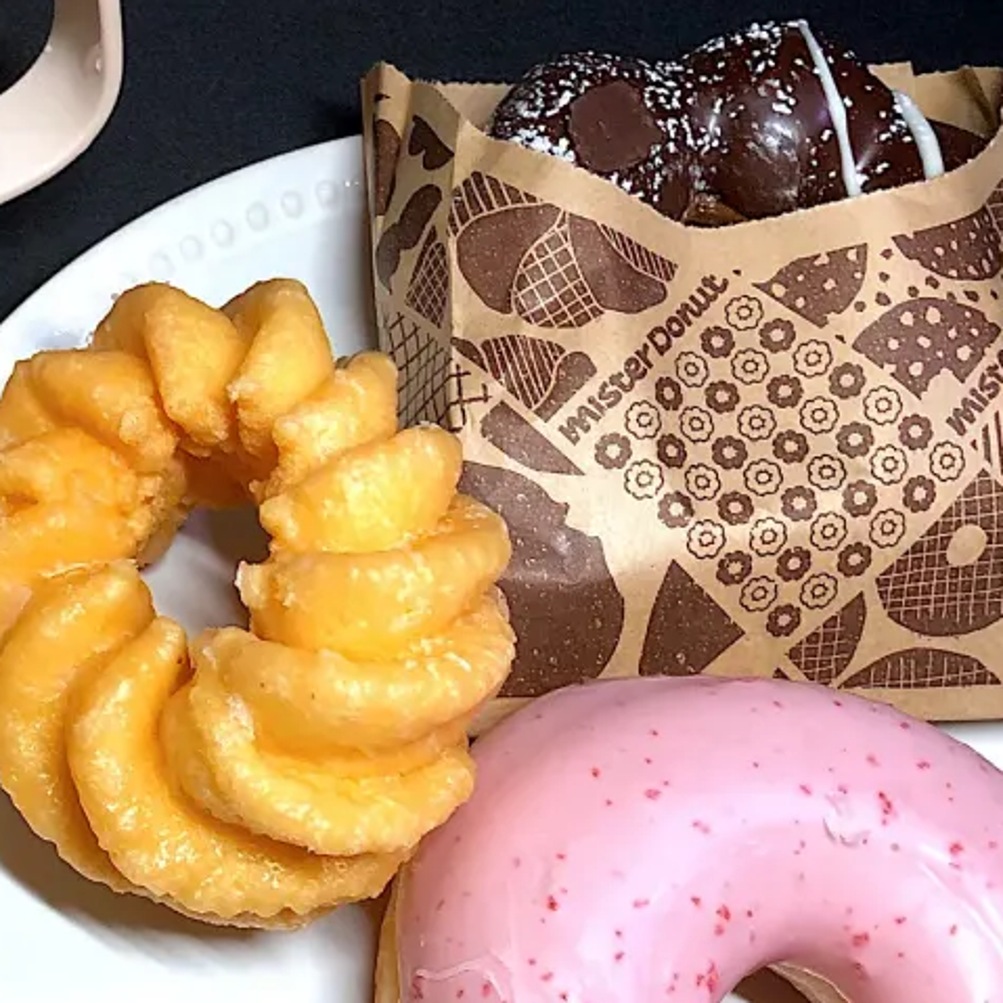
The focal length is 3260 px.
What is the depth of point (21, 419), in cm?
38.9
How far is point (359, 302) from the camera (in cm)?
44.0
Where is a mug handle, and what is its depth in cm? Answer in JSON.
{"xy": [74, 47], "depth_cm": 40.8}
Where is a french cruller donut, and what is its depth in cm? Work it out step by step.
Position in the image: (254, 702)
Edge pixels: (122, 300), (317, 909)
Size in pixels = sqrt((317 - 122)^2 + (909 - 300)^2) = 639 px
Physical size: about 7.3 cm
Distance from the camera = focal length * physical size / size in pixels = 3260 * 7.3 / 639 = 37.2 cm
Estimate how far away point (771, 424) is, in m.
0.404
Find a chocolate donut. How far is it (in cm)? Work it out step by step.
Position in the image: (729, 126)
Edge pixels: (495, 114), (976, 143)
Size in pixels = sqrt((976 - 495)^2 + (143 - 114)^2) = 482 px
Physical size: about 6.1 cm
Distance from the camera = focal length * physical size / size in pixels = 3260 * 6.1 / 482 = 41.3 cm
